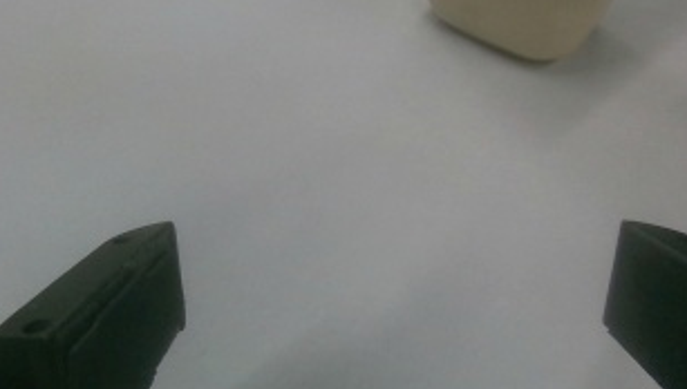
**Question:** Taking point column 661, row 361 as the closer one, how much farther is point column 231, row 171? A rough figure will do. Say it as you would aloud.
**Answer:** Ten centimetres

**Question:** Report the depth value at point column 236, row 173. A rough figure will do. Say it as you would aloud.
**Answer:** Eighteen centimetres

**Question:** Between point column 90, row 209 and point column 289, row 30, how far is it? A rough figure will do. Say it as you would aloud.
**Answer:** Thirteen centimetres

